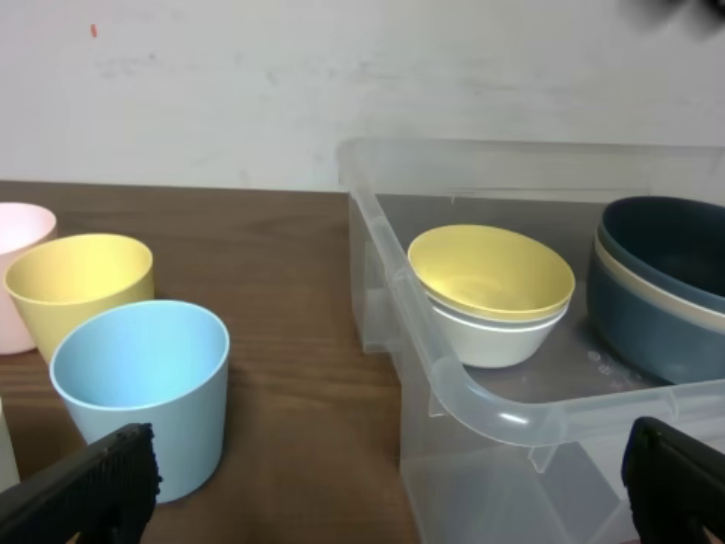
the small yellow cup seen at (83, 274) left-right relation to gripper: left
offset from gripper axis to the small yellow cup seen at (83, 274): left by 191 mm, then down by 66 mm
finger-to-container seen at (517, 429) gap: 71 mm
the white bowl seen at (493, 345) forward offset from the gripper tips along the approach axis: 209 mm
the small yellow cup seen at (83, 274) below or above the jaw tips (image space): above
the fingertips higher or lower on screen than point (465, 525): higher
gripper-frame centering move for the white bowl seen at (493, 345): right by 77 mm, then down by 120 mm
